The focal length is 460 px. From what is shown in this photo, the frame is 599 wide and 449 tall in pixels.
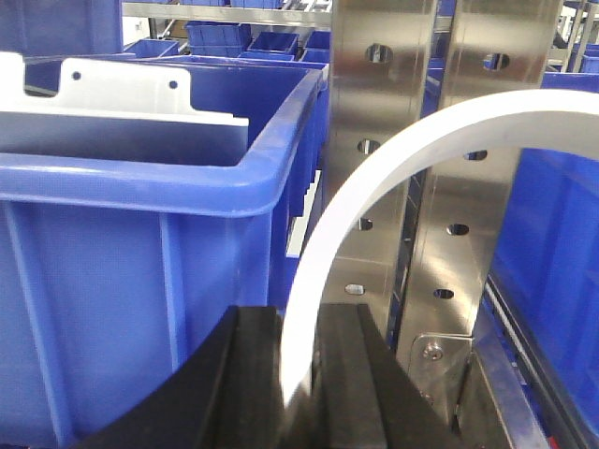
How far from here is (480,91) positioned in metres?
0.235

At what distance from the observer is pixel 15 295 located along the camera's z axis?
0.198 meters

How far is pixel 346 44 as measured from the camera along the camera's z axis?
0.743 feet

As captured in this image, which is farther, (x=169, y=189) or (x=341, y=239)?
(x=169, y=189)

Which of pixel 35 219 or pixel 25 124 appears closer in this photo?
pixel 35 219

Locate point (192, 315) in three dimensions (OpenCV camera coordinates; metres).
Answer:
(-0.041, 0.048, 0.203)

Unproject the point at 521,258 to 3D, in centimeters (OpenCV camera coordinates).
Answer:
(20.6, 4.7, 41.3)

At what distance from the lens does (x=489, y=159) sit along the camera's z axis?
250mm

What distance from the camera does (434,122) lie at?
106 millimetres

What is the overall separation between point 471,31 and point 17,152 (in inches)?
8.53

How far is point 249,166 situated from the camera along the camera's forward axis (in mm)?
180

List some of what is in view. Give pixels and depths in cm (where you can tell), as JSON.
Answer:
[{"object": "flat white plate", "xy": [122, 89]}, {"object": "PVC pipe", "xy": [344, 196], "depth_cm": 11.2}, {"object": "blue bin", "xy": [140, 178], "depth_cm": 16.7}]

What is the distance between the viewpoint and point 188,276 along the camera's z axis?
19.4cm

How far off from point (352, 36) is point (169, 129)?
0.100m

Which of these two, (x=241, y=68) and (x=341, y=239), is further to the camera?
(x=241, y=68)

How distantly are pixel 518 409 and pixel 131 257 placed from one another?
231 mm

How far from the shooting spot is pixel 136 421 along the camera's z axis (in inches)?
2.72

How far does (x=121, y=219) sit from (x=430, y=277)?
191mm
